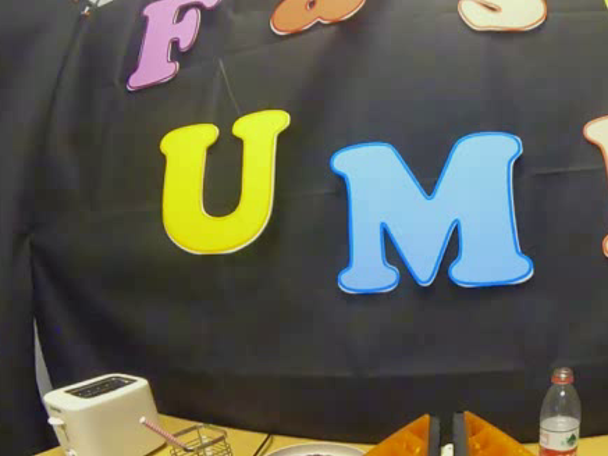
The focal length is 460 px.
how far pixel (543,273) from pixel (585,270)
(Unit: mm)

74 millimeters

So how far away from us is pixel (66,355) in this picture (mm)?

981 millimeters

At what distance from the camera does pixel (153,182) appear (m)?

0.988 meters

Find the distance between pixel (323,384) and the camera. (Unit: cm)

81.0 centimeters

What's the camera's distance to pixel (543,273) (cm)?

66.8 centimeters

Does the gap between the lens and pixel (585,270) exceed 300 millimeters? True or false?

True

